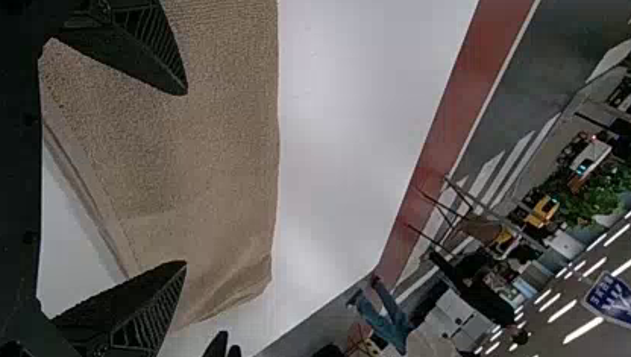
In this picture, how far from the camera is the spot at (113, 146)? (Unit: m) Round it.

0.24 meters

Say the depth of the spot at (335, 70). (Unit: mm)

342 millimeters

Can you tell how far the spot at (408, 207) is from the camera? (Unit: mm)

3386 millimeters

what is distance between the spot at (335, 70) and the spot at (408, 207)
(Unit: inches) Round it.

126 inches

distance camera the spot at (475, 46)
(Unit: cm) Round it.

228 centimeters

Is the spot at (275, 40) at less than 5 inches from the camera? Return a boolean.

false

